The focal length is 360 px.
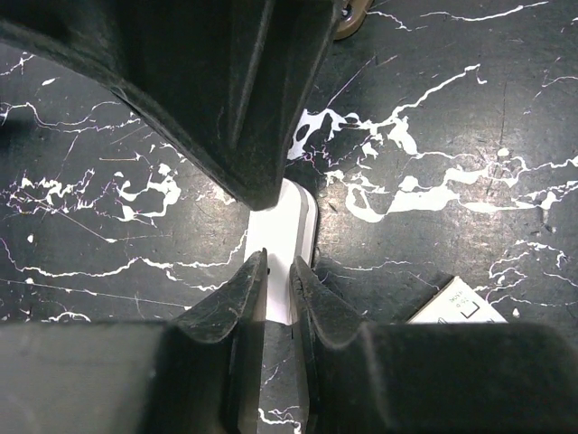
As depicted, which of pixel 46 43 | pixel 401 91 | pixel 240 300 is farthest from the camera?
pixel 401 91

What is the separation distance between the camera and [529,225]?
15.6 centimetres

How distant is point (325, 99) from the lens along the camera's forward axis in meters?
0.182

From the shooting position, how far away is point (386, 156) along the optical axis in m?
0.173

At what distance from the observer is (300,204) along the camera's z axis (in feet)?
0.496

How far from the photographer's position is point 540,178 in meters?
0.156

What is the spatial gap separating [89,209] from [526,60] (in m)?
0.245

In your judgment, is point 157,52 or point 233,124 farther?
point 233,124

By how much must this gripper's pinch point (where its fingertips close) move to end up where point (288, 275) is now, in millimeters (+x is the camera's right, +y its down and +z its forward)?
(4, 5, 2)

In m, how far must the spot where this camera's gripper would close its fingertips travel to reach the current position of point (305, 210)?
0.027

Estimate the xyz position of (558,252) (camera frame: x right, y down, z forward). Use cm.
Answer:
(12.0, 1.5, 15.2)

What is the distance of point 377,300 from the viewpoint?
0.556 ft

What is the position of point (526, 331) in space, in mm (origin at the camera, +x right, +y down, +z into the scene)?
(23, 11, 33)

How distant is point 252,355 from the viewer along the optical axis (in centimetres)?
8.9

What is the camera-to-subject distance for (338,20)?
9.9 cm

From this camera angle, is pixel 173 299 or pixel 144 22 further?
pixel 173 299

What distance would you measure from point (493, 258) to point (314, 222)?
0.082 metres

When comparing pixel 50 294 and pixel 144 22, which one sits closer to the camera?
pixel 144 22

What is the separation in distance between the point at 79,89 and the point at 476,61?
0.228 m

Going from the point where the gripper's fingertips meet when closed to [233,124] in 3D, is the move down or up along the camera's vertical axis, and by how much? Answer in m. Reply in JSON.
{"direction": "up", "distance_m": 0.048}

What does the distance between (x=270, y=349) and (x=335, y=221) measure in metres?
0.073

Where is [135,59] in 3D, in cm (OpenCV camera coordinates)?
(-3.3, -3.6, 7.8)

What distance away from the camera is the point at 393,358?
31mm

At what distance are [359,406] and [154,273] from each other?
7.17 inches

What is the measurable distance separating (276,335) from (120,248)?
0.105 metres

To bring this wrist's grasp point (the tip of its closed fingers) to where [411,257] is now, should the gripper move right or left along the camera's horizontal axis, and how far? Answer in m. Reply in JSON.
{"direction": "right", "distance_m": 0.063}

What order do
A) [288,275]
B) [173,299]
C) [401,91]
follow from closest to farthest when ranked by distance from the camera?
[288,275]
[401,91]
[173,299]
